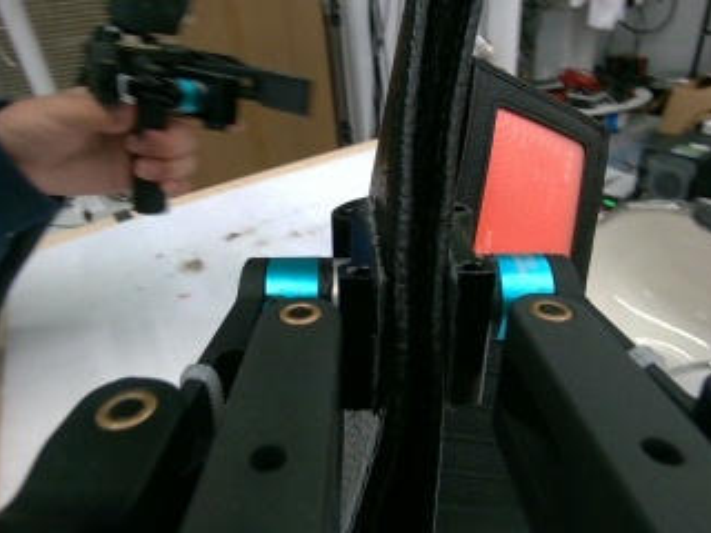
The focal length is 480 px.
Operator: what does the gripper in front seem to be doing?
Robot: gripping a black leather wallet
Operator: The folded wallet at (434, 134) — depth? (Unit: millimetres) Leave out the unit.
Robot: 89
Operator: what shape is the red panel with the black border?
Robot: roughly rectangular
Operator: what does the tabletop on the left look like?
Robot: white with some dark stains
